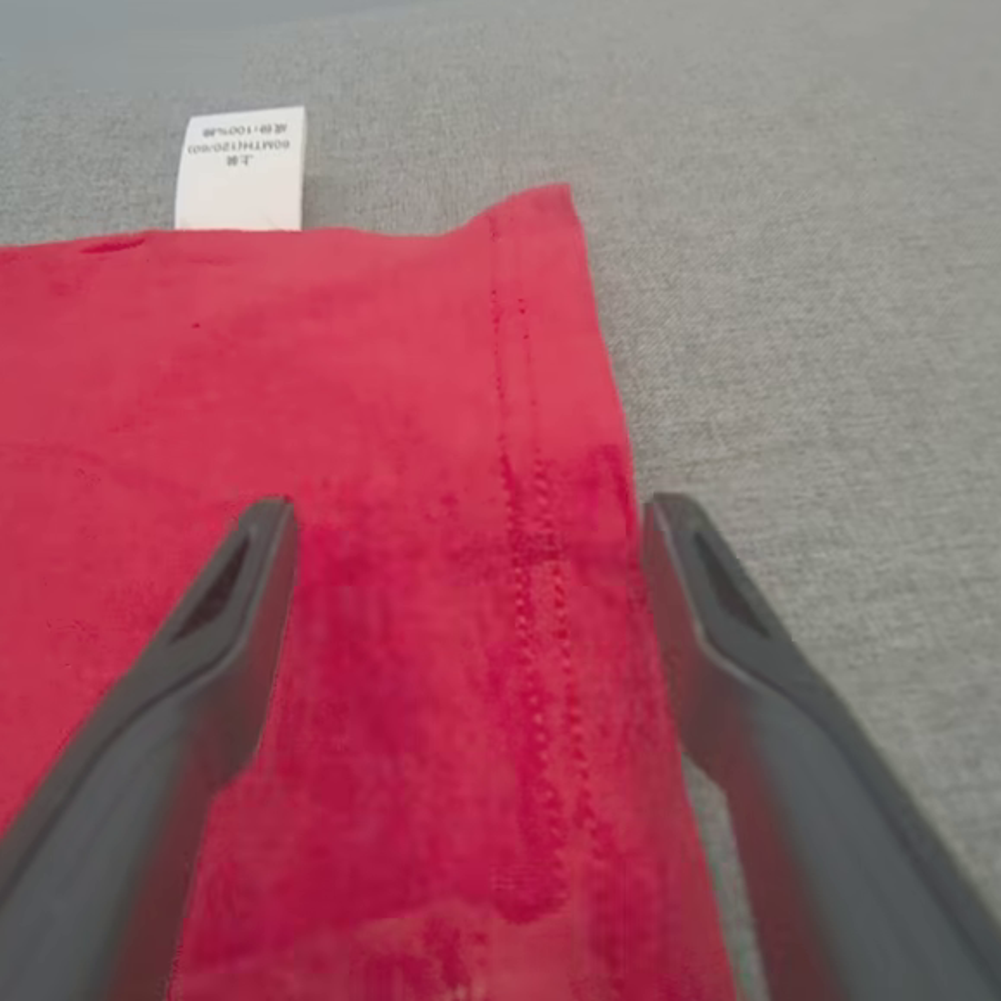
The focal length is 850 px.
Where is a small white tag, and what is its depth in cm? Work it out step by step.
Position in the image: (241, 173)
Endpoints: (178, 167), (301, 167)
Apparent size = 301 − 178 = 123 px
Real size ≈ 2.5 cm
Distance = focal length × real size ÷ apparent size = 850 × 2.5 ÷ 123 = 17.3 cm
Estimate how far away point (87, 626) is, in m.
0.123
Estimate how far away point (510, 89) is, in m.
0.225
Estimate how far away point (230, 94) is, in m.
0.237
